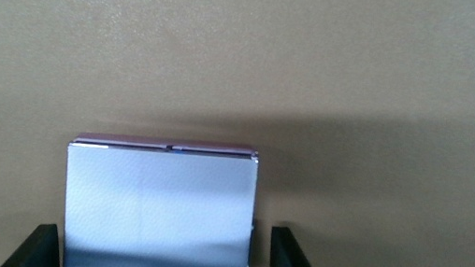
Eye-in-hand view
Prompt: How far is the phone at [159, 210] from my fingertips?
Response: approx 28 millimeters

